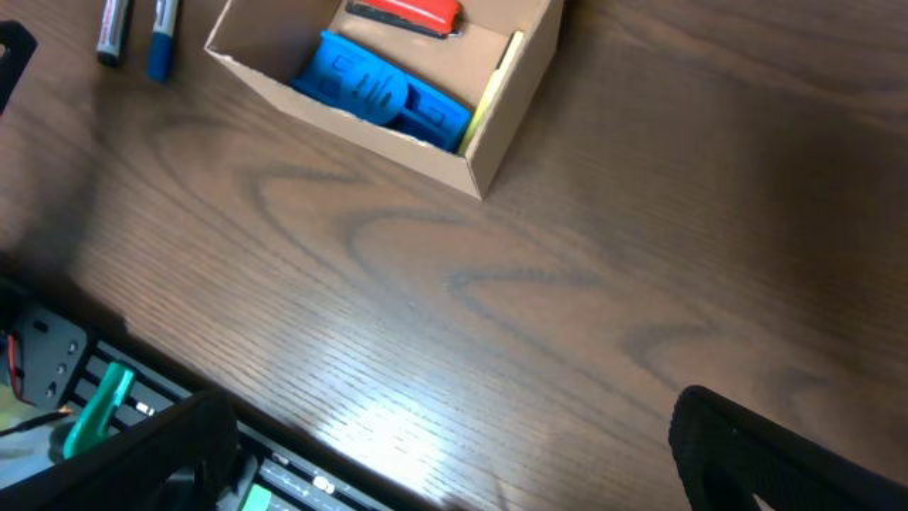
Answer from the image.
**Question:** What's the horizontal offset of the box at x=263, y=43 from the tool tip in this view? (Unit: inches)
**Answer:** About 5.5 inches left, I think.

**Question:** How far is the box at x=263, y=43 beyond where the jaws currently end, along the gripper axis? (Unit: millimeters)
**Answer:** Looks like 297 millimeters.

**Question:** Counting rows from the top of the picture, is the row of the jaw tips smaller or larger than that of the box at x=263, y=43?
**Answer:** The row number is larger for the jaw tips.

